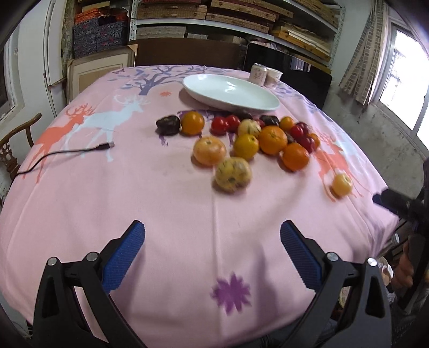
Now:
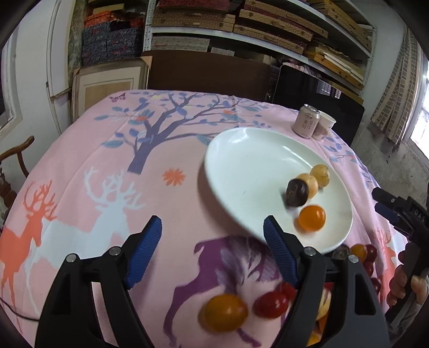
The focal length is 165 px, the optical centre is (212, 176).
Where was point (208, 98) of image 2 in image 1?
[185, 67]
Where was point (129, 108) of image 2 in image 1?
[130, 75]
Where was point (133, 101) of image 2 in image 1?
[131, 71]
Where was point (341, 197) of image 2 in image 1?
[274, 103]
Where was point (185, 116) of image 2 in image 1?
[170, 75]
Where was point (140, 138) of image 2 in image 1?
[143, 85]
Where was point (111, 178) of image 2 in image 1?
[129, 97]
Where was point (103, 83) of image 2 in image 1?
[95, 70]
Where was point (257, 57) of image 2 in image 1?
[228, 38]
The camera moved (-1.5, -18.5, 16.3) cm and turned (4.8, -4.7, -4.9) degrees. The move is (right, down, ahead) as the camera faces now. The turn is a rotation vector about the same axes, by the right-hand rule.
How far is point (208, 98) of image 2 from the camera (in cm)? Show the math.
Match in image 1: (185, 67)
Lens distortion: too large to triangulate
Depth by eye ~ 48.6 cm
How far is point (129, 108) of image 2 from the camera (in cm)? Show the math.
Match in image 1: (130, 75)
Lens distortion: too large to triangulate
Depth by eye ~ 37.5 cm
